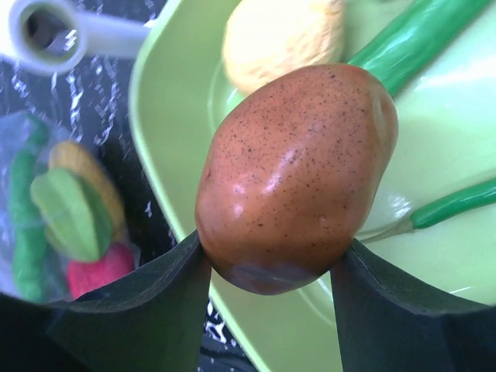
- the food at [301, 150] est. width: 53 millimetres.
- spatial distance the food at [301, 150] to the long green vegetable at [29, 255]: 316 millimetres.
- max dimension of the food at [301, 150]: 78 millimetres.
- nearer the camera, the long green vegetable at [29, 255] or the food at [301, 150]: The food.
